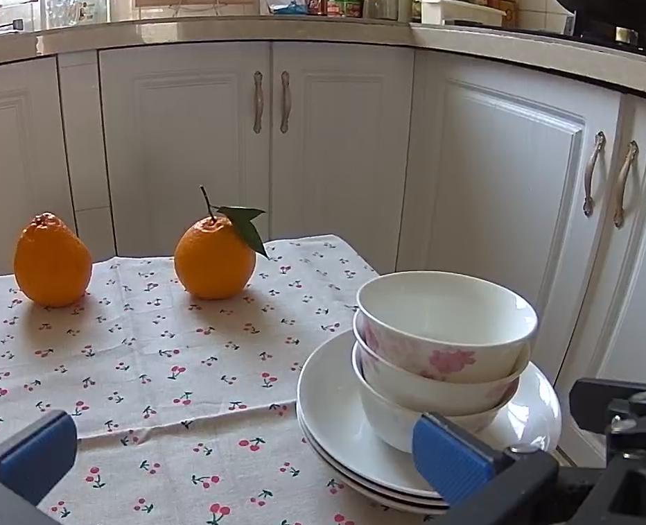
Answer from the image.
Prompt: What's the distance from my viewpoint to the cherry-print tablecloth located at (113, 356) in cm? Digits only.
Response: 41.7

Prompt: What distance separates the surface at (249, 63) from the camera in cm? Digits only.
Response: 109.4

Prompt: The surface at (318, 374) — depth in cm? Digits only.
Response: 36.3

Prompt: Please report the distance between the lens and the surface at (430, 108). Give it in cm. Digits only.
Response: 122.2

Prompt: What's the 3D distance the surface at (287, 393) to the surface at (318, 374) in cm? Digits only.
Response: 4.8

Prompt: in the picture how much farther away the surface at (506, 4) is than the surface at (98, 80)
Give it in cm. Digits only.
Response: 44.8

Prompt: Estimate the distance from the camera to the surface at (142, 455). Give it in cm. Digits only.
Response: 31.9

